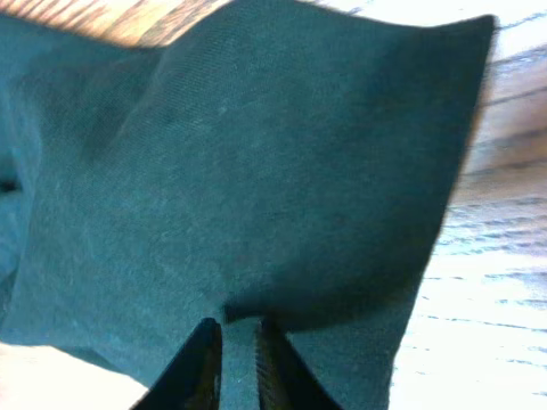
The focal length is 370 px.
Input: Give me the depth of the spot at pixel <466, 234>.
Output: Roughly 0.118 meters.
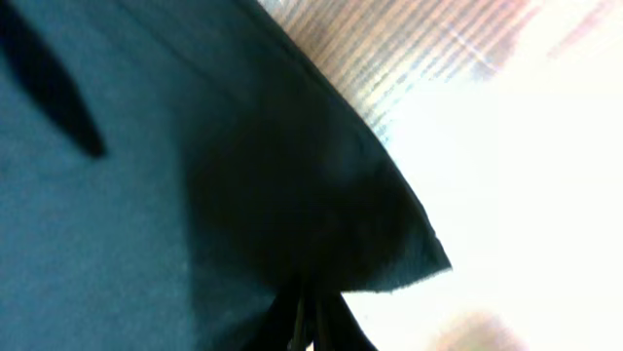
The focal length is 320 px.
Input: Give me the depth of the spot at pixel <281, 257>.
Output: Roughly 0.114 meters.
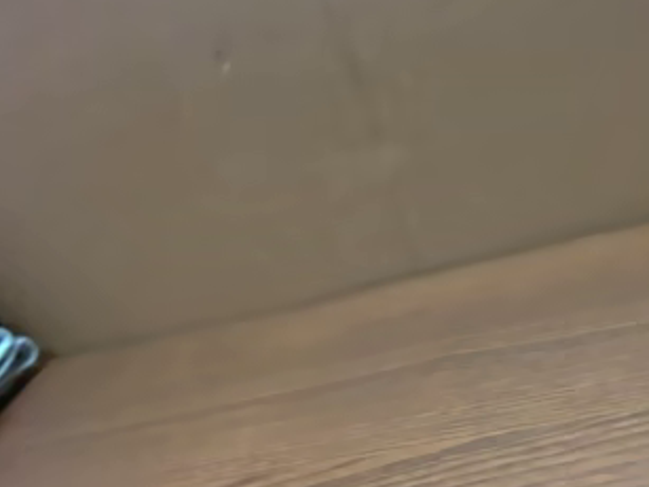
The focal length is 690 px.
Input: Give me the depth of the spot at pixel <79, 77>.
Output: Roughly 0.628 meters.
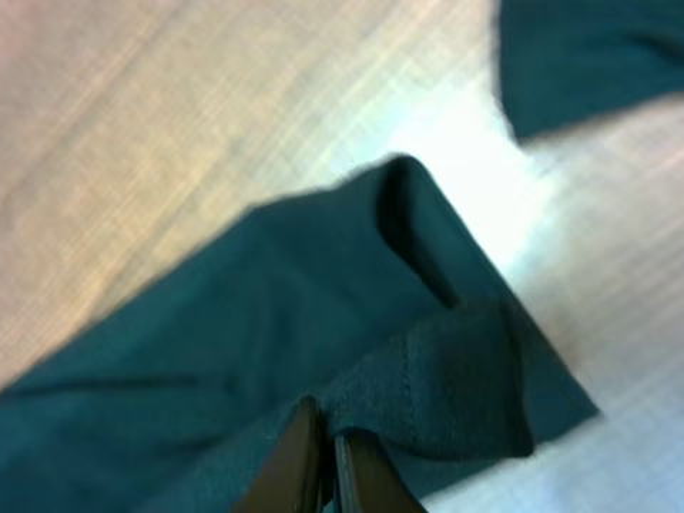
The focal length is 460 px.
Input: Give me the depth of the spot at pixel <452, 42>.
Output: Roughly 0.205 meters.
